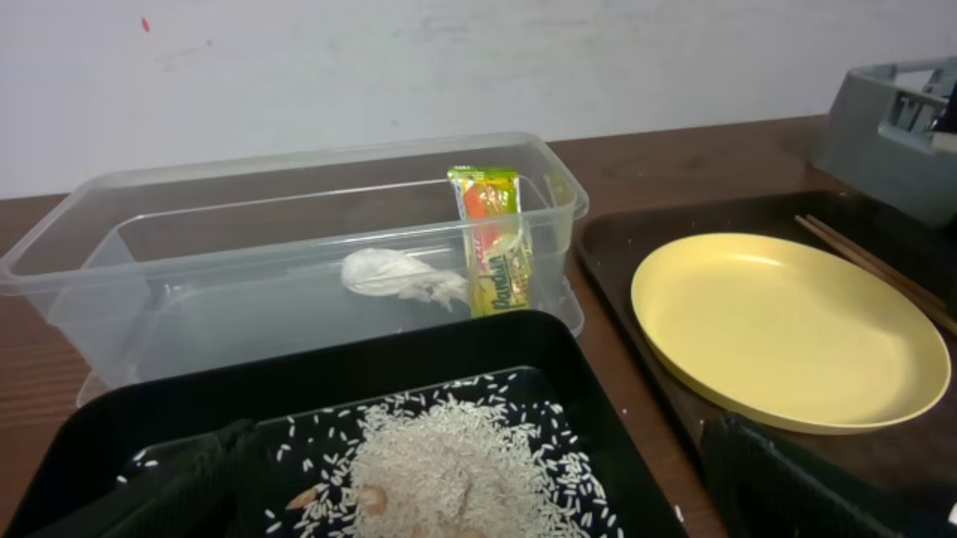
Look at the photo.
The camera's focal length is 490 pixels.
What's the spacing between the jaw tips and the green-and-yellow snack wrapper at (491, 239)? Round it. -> ~19 centimetres
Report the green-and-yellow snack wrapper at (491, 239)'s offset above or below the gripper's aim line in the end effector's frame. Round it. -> down by 3 centimetres
